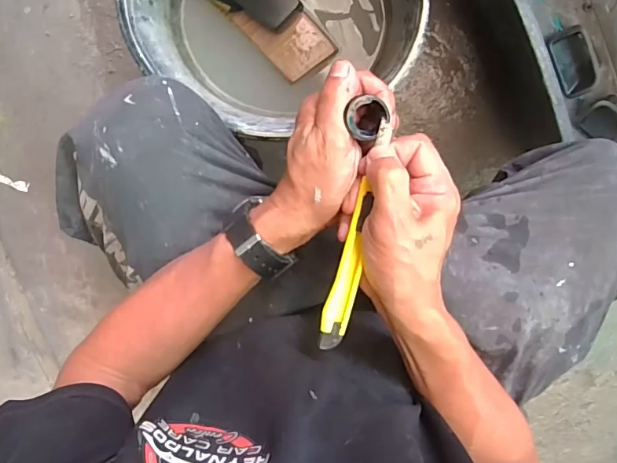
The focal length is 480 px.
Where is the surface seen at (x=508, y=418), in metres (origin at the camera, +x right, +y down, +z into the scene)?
(0.173, 0.150, 0.359)

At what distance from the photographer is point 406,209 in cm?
30.2

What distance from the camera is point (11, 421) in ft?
0.927

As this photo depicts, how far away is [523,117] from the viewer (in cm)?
66.6

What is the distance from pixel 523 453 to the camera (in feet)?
1.181

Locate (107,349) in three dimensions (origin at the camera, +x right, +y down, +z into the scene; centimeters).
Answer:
(-15.8, 9.2, 35.0)

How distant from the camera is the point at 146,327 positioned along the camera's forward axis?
35.3cm

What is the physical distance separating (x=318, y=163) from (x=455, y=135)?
489 millimetres

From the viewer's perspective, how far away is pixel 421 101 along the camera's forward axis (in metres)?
0.721

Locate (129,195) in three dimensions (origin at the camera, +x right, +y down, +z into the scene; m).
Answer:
(-0.137, -0.030, 0.355)

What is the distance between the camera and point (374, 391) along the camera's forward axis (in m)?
0.344

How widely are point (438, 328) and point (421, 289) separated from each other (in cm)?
3.7

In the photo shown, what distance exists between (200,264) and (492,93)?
0.558m

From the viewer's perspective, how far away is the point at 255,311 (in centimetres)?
42.5

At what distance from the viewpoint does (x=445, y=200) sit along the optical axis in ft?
1.030

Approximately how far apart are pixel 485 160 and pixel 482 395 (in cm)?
47.6
